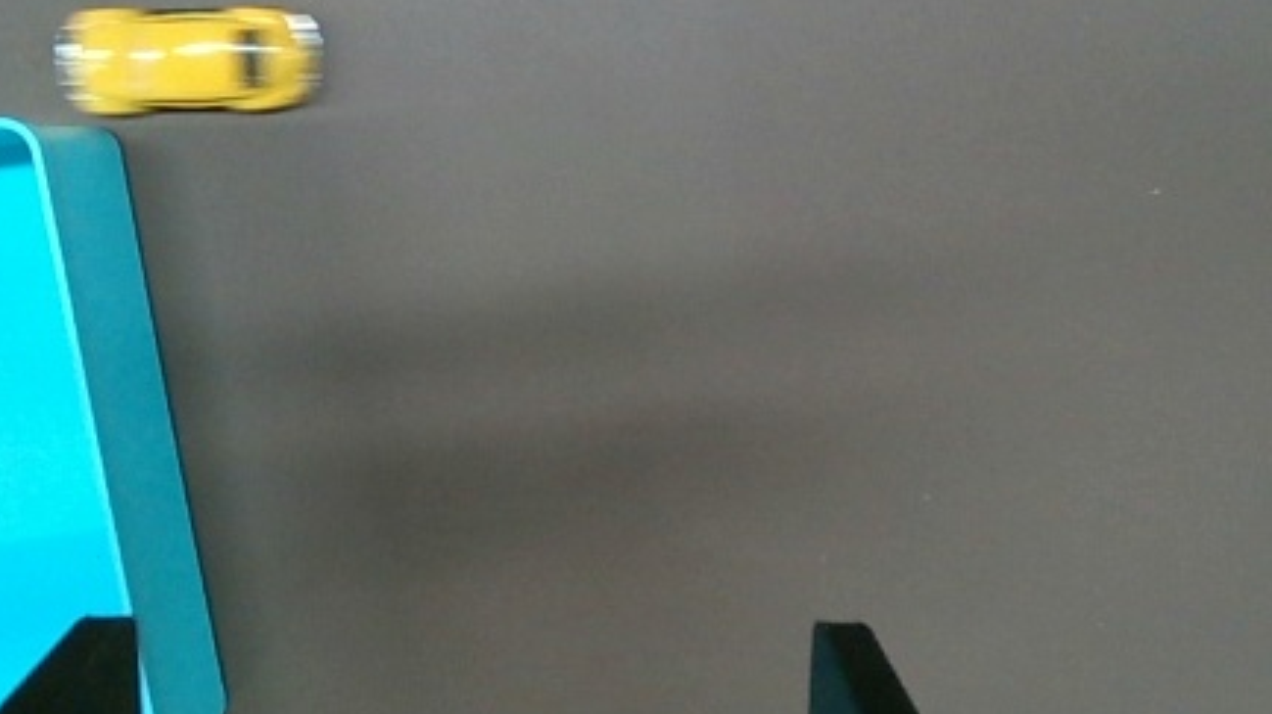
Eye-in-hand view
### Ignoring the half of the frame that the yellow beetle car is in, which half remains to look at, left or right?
right

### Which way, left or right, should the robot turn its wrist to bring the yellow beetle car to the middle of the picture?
left

